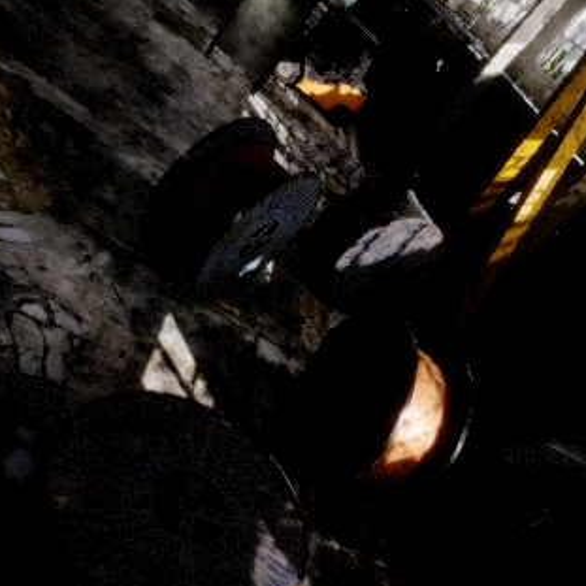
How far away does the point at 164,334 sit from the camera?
706 centimetres

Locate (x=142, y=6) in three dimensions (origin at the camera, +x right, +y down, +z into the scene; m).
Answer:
(-3.00, -5.81, 14.74)

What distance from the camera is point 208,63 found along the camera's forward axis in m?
15.0

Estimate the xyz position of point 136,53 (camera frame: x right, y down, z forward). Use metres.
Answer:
(-2.71, -4.17, 12.60)

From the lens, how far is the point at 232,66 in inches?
632

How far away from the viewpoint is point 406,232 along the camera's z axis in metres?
9.38

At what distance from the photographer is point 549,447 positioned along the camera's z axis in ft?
21.8

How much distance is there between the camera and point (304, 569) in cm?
444

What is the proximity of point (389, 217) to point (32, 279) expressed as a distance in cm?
498

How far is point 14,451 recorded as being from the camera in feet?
16.0

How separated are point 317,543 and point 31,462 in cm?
283

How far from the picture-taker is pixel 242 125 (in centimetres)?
724

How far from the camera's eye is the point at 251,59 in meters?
10.1

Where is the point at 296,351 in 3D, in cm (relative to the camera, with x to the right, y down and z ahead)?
(10, 89, 849)

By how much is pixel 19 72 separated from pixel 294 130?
7405mm
